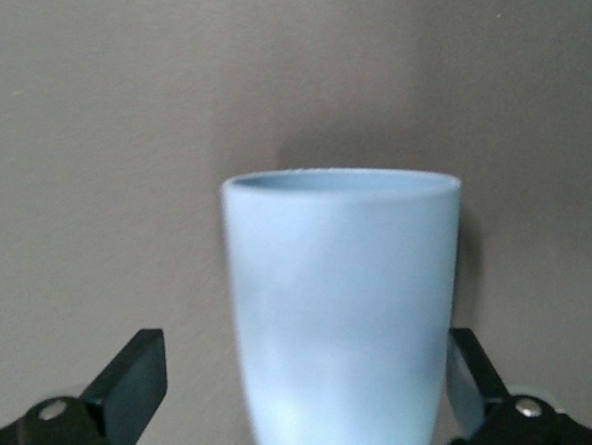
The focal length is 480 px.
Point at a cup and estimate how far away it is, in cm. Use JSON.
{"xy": [343, 254], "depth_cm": 12.7}
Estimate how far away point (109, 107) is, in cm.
20.2
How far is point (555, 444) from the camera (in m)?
0.095
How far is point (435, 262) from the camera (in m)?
0.143
